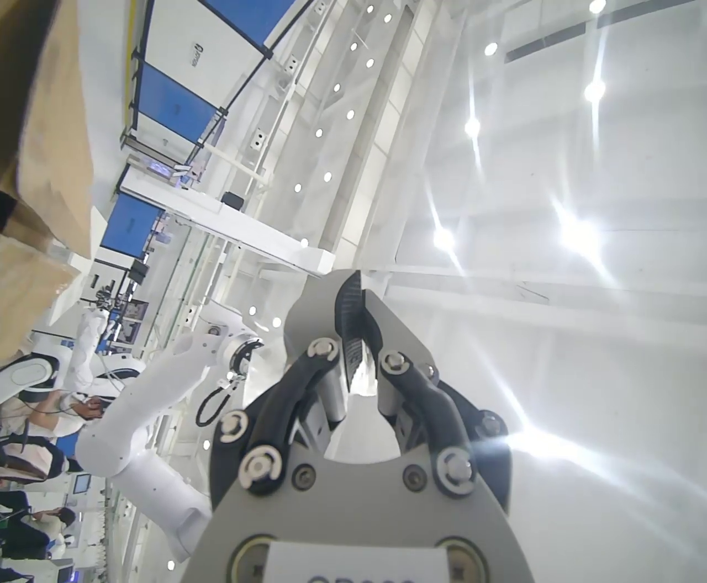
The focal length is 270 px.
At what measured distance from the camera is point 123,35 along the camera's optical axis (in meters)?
1.97

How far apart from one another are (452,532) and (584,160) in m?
4.42

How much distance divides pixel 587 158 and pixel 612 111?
633 millimetres

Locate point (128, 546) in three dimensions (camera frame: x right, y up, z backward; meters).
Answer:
(-4.394, -4.839, -4.410)

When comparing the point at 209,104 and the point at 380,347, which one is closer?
the point at 380,347

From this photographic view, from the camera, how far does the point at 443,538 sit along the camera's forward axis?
5.1cm

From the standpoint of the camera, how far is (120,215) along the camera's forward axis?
449.5 cm

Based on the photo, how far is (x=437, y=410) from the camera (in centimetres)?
7.2

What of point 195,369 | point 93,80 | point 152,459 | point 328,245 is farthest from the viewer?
point 328,245

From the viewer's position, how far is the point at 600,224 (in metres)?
2.93

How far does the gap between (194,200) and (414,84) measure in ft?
16.17

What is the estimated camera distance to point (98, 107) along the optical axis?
2.35 meters

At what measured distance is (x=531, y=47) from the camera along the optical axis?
362.0cm

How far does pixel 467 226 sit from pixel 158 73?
14.345 feet

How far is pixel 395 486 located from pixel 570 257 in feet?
13.25

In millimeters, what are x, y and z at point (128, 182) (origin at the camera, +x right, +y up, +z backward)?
(-3971, 1863, -4277)

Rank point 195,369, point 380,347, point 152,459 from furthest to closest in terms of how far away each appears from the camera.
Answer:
point 152,459, point 195,369, point 380,347

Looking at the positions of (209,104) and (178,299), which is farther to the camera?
(178,299)

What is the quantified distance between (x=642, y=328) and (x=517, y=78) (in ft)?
12.70

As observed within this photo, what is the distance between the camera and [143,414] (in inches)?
19.05

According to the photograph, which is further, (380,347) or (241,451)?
(380,347)

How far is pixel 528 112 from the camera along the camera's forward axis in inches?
141.92

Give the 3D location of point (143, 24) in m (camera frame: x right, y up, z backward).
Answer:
(-1.983, 2.437, -2.118)
